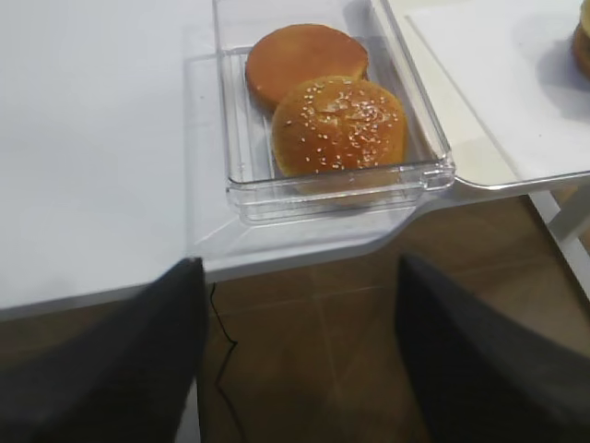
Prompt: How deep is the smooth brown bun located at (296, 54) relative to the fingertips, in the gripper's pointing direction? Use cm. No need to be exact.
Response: About 27 cm

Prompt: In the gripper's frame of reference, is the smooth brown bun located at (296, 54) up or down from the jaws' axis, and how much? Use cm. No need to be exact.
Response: 5 cm up

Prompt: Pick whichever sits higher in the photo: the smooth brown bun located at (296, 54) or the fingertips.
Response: The smooth brown bun located at (296, 54)

